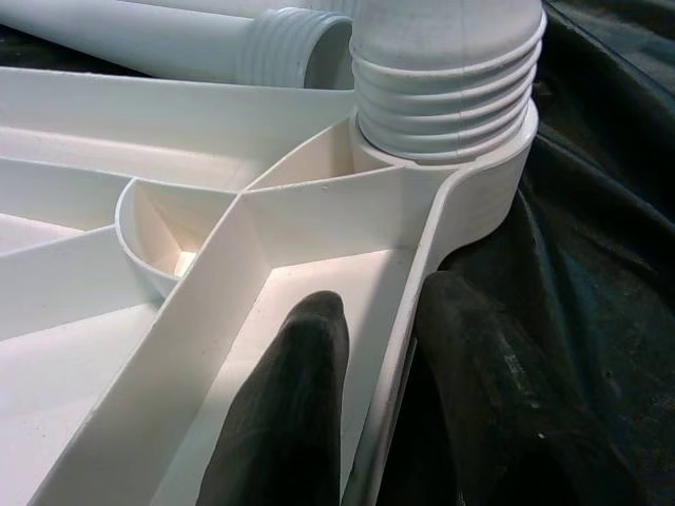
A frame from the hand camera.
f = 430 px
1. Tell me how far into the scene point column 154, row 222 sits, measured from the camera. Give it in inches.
~5.8 in
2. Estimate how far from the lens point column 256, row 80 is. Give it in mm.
~168 mm
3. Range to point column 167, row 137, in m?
~0.200 m
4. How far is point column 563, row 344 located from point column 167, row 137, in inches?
~7.2 in
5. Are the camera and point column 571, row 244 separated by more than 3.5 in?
Yes
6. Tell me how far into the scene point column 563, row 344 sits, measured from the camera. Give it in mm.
~116 mm
